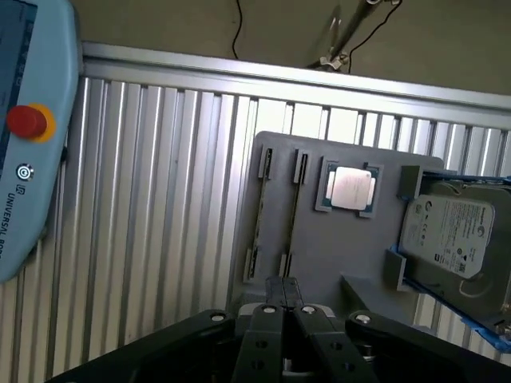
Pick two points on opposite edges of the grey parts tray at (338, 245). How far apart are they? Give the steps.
Real span ~ 17.4 cm
Edges: (241, 215), (397, 238)
Span in the image = sqrt((397 - 241)**2 + (238 - 215)**2) = 158 px
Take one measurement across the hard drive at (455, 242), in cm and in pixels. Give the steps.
Real span ~ 10.4 cm
Edges: (455, 180), (455, 306)
Span in the image = 306 - 180 = 126 px
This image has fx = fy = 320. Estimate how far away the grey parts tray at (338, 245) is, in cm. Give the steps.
Distance from the camera = focal length * real span / span in the image = 320 * 17.4 / 158 = 35.2 cm
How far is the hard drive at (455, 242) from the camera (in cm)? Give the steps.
Distance from the camera = focal length * real span / span in the image = 320 * 10.4 / 126 = 26.4 cm
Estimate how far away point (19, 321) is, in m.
0.359
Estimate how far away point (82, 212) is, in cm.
34.9
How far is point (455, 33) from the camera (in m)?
1.174
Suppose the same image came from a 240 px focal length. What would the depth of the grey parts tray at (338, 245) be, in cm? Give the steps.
Distance from the camera = focal length * real span / span in the image = 240 * 17.4 / 158 = 26.4 cm
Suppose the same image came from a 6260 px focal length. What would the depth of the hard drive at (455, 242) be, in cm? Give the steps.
Distance from the camera = focal length * real span / span in the image = 6260 * 10.4 / 126 = 516.7 cm
